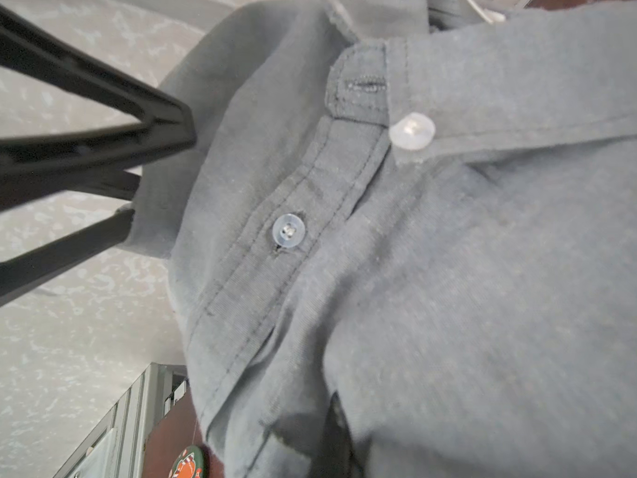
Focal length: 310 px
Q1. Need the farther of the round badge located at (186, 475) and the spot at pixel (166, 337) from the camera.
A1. spot at pixel (166, 337)

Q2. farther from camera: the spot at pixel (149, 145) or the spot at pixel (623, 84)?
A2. spot at pixel (149, 145)

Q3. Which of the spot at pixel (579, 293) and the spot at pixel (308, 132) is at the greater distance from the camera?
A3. spot at pixel (308, 132)

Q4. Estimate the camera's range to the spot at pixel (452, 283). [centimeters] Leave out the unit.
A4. 8.2

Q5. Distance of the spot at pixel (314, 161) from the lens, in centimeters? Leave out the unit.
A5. 11.5

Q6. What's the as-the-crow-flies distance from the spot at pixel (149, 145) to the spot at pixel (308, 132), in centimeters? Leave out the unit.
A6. 5.5

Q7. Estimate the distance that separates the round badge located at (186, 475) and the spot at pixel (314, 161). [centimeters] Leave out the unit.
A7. 27.8

